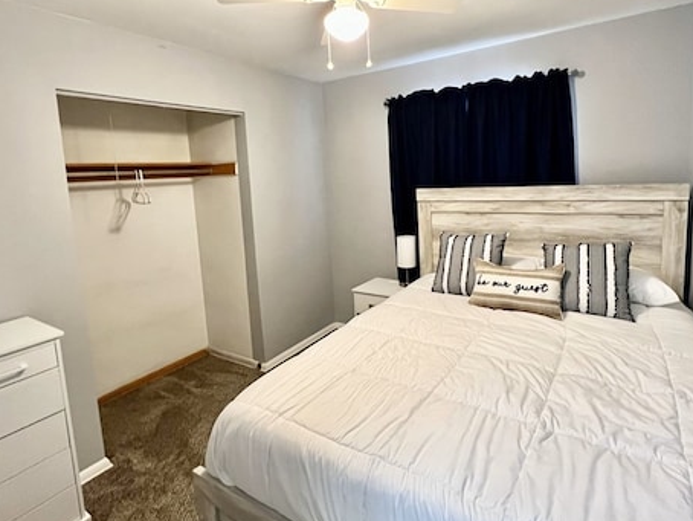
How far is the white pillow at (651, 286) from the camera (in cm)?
213.0
